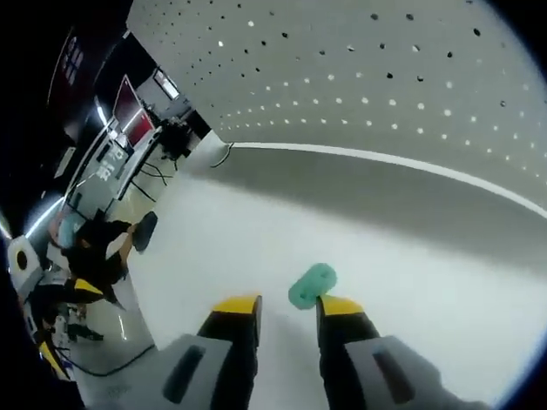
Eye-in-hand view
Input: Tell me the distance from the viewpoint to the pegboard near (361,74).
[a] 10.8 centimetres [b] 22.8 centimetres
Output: a
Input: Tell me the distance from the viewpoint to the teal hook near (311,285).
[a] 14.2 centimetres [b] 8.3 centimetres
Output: a
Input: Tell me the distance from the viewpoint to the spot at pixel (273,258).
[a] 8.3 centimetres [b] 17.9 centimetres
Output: b
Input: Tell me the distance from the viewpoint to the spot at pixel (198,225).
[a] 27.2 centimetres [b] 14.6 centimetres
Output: a
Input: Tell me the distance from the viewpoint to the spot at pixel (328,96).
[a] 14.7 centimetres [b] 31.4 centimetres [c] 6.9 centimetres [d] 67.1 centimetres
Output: a
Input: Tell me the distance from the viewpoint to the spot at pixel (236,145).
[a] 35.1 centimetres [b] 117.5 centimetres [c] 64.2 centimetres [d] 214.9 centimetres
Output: a
